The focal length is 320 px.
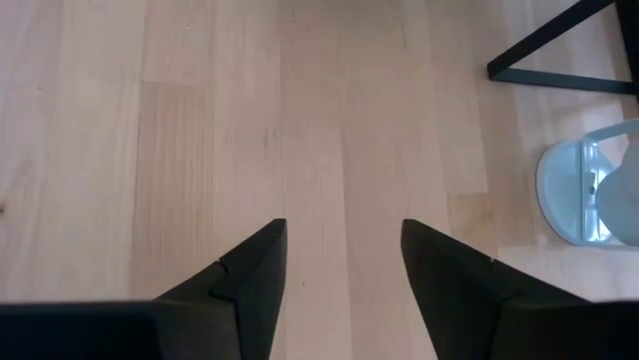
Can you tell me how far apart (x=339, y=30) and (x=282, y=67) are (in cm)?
6.4

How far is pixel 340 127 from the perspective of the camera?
254mm

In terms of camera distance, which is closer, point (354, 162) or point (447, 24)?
point (354, 162)

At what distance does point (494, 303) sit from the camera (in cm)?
6.1

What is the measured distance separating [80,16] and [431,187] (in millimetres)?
281

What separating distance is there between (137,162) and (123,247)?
0.053 m

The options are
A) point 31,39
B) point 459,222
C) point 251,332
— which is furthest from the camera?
point 459,222

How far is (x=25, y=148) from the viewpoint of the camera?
0.188 meters

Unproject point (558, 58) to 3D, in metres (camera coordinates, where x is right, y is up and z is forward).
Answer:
(0.262, 0.131, 0.351)

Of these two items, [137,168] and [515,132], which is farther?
[515,132]

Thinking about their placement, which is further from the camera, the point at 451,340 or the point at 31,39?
the point at 31,39

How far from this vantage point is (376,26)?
283 millimetres

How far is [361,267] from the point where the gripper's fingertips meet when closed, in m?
0.140

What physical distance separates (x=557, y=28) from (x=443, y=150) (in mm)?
122

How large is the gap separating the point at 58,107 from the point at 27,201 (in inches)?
2.30

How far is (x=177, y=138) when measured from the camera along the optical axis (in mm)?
215

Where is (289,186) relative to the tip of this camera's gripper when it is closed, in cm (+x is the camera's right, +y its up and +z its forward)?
(-3.2, 1.3, 12.4)

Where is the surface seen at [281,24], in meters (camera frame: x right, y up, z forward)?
(-0.030, 0.121, 0.254)

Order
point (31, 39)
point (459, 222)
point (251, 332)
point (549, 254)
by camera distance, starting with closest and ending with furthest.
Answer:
1. point (251, 332)
2. point (31, 39)
3. point (459, 222)
4. point (549, 254)

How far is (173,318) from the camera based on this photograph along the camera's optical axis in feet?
0.122

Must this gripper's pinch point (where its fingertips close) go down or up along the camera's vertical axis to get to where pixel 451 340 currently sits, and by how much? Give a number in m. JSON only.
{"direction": "down", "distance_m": 0.020}

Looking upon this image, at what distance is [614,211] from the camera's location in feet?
0.899

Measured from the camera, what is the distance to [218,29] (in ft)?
0.778

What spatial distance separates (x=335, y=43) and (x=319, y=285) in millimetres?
190

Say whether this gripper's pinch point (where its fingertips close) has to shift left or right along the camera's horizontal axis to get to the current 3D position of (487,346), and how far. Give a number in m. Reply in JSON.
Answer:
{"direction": "right", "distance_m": 0.023}

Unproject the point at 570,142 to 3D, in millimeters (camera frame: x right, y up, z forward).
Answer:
(249, 36, 318)

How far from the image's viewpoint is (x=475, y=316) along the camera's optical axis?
67 millimetres
